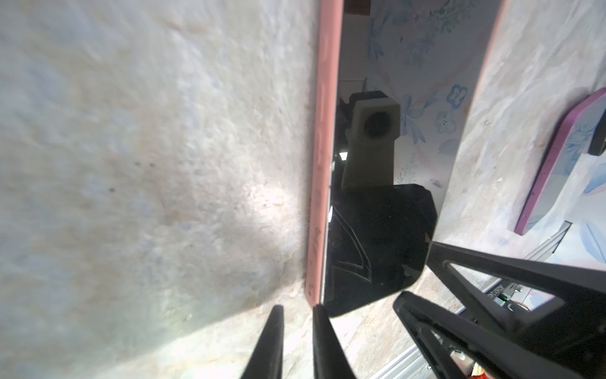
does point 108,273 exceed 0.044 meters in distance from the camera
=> Yes
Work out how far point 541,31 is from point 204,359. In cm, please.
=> 24.6 centimeters
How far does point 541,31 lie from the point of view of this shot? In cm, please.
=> 12.4 centimeters
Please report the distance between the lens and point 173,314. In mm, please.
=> 81 millimeters
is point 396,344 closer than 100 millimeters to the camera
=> No
